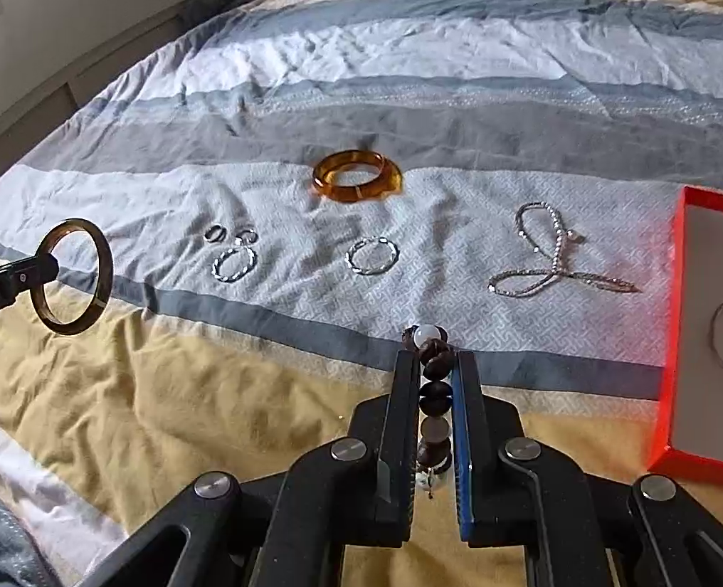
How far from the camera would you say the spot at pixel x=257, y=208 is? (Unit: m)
0.413 m
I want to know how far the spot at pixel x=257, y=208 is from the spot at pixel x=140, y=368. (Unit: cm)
18.9 cm
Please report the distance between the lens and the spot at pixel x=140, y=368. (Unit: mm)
307 mm
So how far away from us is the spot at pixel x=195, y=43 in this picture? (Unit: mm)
1078 mm
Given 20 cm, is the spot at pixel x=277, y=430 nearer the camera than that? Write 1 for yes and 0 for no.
0
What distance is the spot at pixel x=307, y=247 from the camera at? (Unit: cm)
36.0 cm
